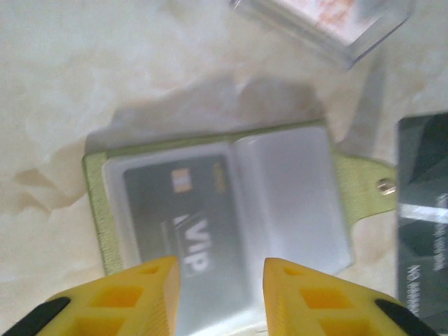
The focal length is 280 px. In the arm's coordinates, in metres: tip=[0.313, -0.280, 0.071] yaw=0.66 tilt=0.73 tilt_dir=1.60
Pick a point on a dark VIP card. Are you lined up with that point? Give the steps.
Dark VIP card: at (180, 199)
Going straight down, the gripper lands at: (177, 250)
Gap right in the image ≈ 0.001 m
Gap up in the image ≈ 0.024 m
Image right, in the arm's axes = (cos(yaw), sin(yaw)) = (cos(0.66), sin(0.66)) = (0.790, 0.613)
Image up, in the arm's axes = (-sin(yaw), cos(yaw)) = (-0.613, 0.790)
Move = gap right × image right + gap up × image up = 0.001 × (0.790, 0.613) + 0.024 × (-0.613, 0.790) = (-0.014, 0.020) m
Target = tip + move = (0.313, -0.280) + (-0.014, 0.020) = (0.299, -0.260) m
Length of the move = √((-0.014)² + 0.020²) = 0.024 m
Lined up (within 0.02 m)? 0.024 ≥ 0.02, so no
